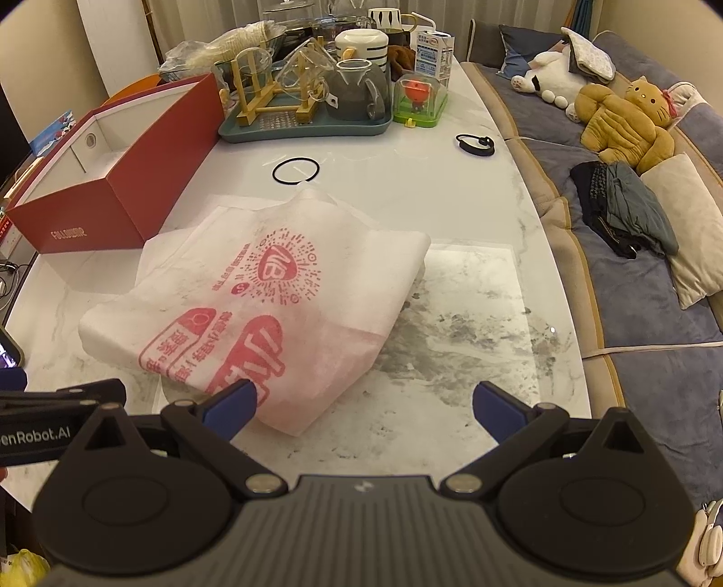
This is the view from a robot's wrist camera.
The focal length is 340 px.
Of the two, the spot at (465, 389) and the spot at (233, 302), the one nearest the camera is the spot at (233, 302).
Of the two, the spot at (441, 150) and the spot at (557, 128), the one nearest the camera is the spot at (441, 150).
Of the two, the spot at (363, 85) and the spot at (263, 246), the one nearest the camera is the spot at (263, 246).
